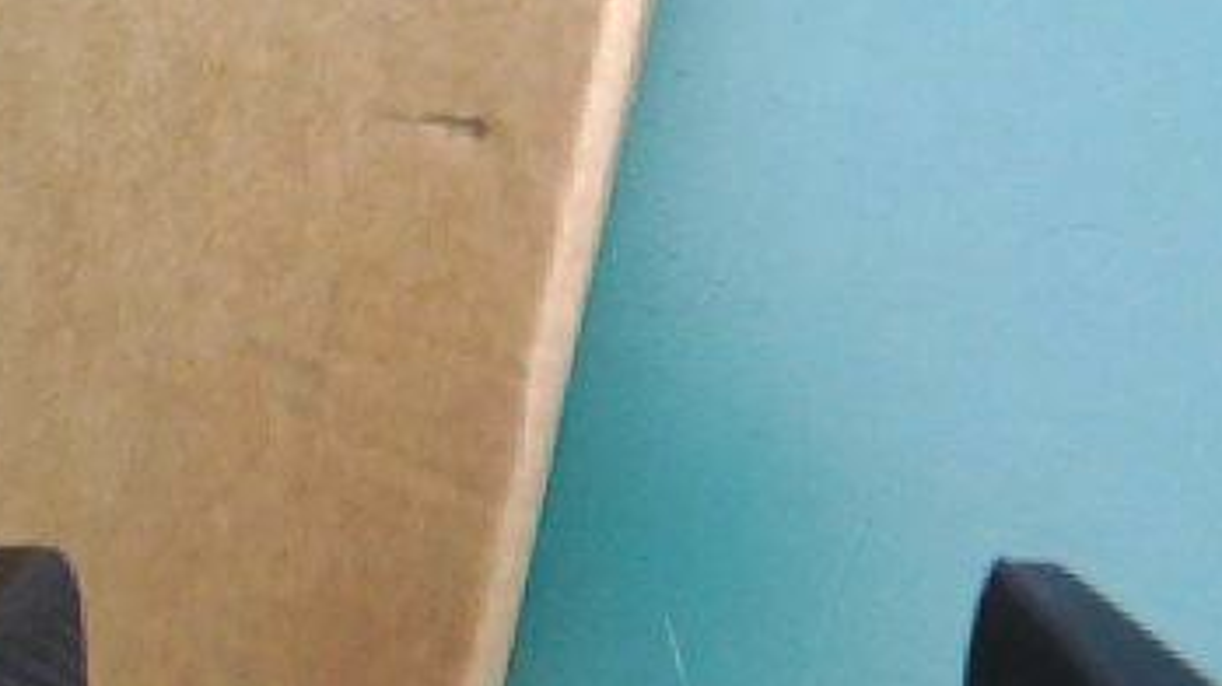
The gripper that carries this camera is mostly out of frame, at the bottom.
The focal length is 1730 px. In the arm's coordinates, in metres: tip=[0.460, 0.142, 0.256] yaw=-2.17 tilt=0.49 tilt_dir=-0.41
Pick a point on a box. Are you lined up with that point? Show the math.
Box: pixel (12, 43)
Going straight down, the gripper lands at: (602, 541)
Offset right in the picture ≈ -0.077 m
Offset up in the picture ≈ 0.067 m
Picture right, in the arm's axes = (cos(yaw), sin(yaw)) = (cos(-2.17), sin(-2.17)) = (-0.564, -0.826)
Picture up, in the arm's axes = (-sin(yaw), cos(yaw)) = (0.826, -0.564)
Move = offset right * picture right + offset up * picture up = -0.077 * (-0.564, -0.826) + 0.067 * (0.826, -0.564) = (0.099, 0.026) m
Goal = tip + move = (0.460, 0.142) + (0.099, 0.026) = (0.559, 0.168) m
Length of the move = sqrt(0.099^2 + 0.026^2) = 0.102 m
Lined up (within 0.02 m)? 0.102 >= 0.02, so no
